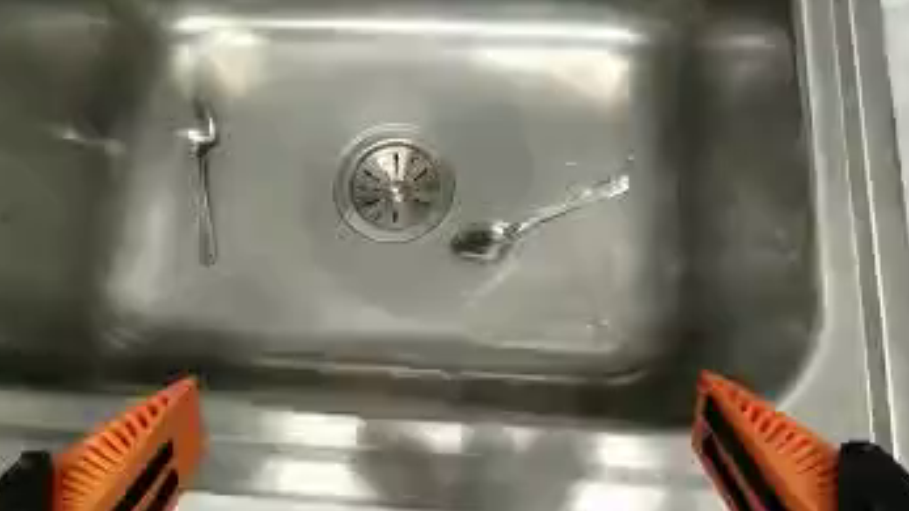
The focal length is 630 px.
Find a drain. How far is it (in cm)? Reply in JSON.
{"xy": [394, 182], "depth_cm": 59.6}
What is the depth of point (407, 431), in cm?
32.8
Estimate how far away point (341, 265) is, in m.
0.58
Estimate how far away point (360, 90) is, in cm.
60.7
